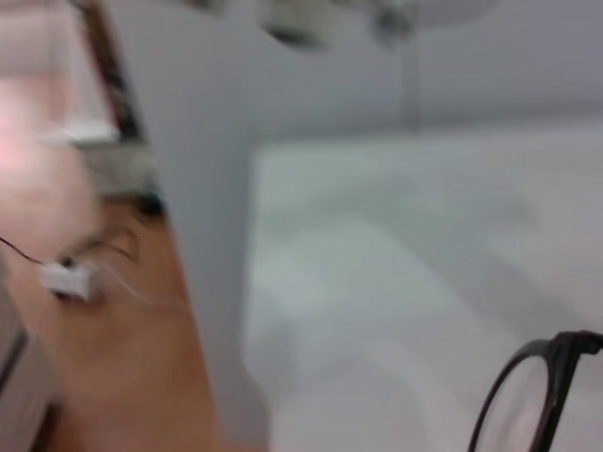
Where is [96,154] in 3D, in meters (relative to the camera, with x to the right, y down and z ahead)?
(-0.599, -0.207, 1.626)

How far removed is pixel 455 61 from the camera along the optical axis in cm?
70.4

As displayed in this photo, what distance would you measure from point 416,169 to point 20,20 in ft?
6.498

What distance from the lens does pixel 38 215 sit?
72.98 inches

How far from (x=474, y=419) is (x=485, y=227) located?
21.4 cm

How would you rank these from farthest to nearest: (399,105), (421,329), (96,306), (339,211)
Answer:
(96,306)
(399,105)
(339,211)
(421,329)

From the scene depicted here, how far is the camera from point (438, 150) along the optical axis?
671 mm

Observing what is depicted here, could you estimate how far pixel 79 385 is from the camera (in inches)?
54.59

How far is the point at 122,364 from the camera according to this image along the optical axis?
56.32 inches

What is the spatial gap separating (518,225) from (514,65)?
26.4 centimetres

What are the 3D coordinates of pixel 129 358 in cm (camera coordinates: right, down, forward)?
(-45.0, 32.8, 144.7)

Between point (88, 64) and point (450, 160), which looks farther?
point (88, 64)

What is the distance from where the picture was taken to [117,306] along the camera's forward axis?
5.236ft

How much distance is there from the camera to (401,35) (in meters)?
0.683

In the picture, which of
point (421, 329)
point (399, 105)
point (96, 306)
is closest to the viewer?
point (421, 329)

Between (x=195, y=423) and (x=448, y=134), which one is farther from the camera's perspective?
(x=195, y=423)

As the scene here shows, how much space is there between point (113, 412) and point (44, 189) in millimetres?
981

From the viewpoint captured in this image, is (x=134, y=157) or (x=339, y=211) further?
(x=134, y=157)

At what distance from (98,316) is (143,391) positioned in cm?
30.6

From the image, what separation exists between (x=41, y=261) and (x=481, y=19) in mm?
1435

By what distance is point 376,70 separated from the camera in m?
0.708

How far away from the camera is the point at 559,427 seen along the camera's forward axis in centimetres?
37.7

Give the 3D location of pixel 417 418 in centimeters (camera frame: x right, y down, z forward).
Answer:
(7.4, 12.9, 38.8)
